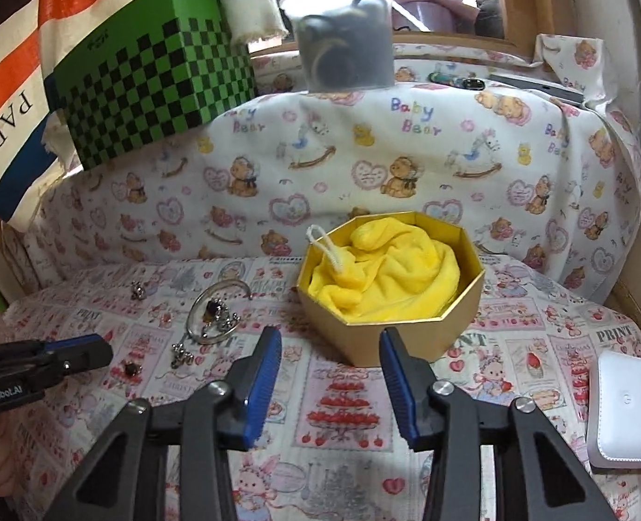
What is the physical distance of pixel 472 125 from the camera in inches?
6.63

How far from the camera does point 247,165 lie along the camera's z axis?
224mm

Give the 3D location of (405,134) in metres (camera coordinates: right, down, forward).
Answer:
(0.061, -0.092, 0.185)

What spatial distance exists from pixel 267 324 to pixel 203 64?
21.2 cm

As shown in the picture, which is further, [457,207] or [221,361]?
[457,207]

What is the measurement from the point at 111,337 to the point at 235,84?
0.880 ft

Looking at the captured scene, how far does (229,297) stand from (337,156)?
0.15m

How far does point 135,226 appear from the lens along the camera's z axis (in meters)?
0.28

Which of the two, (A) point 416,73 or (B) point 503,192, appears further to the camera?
(A) point 416,73

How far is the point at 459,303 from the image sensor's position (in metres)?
0.14

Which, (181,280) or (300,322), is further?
(181,280)

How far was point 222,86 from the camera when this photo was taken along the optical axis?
0.20m

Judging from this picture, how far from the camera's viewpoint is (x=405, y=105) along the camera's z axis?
0.566 feet

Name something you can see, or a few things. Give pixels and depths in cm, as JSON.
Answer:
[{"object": "grey plastic tub", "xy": [343, 46], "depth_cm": 16.9}, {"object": "gold octagonal box", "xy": [391, 282], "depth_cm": 20.2}, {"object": "green checkered box", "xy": [155, 72], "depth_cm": 15.5}]

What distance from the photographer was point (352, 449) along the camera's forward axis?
124 mm

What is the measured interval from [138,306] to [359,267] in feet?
0.73

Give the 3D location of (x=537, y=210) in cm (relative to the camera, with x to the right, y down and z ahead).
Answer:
(19.5, -4.5, 19.9)

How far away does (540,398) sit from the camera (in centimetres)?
11.8
